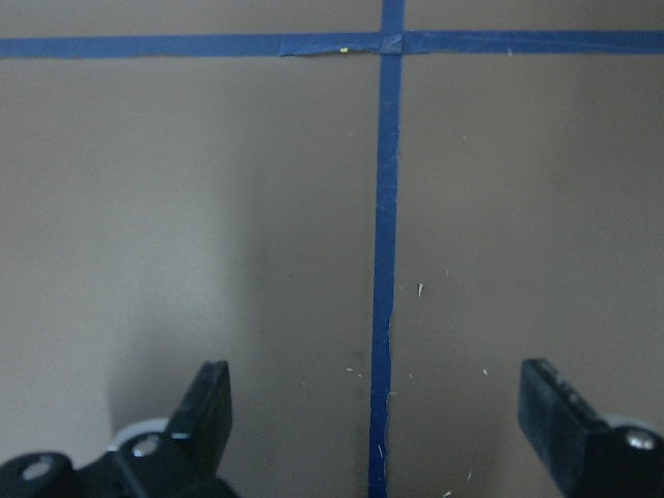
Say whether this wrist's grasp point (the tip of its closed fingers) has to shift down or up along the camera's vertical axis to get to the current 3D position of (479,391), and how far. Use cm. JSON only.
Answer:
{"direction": "down", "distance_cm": 3.3}

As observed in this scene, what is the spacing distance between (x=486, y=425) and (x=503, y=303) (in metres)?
0.06

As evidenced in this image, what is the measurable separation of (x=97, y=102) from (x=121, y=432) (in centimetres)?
16.7

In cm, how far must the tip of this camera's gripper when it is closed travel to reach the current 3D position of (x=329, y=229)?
8.9

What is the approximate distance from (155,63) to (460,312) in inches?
7.33

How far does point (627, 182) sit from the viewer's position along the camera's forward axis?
0.728 ft

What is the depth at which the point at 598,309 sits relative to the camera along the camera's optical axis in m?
0.23

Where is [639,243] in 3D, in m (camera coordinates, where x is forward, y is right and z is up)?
(0.226, 0.140, 0.002)

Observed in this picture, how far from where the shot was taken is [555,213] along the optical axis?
8.89 inches

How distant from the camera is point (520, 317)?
23.4 centimetres

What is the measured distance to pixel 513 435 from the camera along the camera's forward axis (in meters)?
0.24

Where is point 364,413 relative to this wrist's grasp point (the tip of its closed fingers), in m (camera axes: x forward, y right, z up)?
(0.087, 0.001, -0.045)

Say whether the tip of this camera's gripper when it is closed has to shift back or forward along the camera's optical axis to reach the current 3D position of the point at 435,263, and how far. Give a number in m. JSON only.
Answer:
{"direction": "forward", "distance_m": 0.073}

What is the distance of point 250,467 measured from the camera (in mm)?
254

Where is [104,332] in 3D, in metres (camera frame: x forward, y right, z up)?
(0.247, -0.120, -0.043)

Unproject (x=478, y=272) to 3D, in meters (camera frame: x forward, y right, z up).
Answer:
(0.232, 0.066, -0.012)

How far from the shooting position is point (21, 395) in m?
0.26

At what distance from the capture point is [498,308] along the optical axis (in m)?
0.23

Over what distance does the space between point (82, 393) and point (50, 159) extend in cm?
12.1

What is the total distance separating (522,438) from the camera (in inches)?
9.58

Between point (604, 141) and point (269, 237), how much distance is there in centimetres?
16.1

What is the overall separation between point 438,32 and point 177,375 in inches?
8.18
